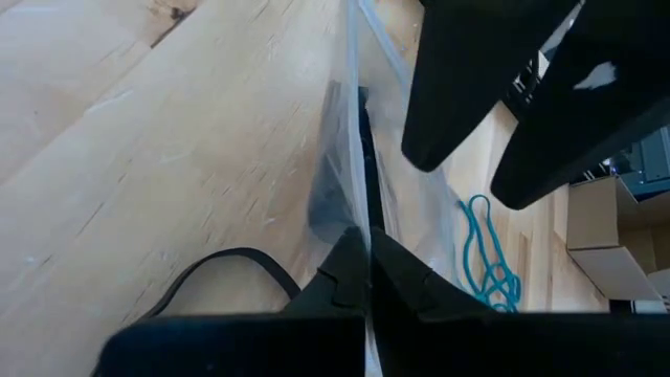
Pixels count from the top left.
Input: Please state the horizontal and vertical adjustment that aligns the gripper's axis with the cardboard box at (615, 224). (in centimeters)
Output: 29.3 centimeters to the right; 11.1 centimeters down.
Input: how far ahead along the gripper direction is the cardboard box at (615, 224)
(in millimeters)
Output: 231 millimeters.
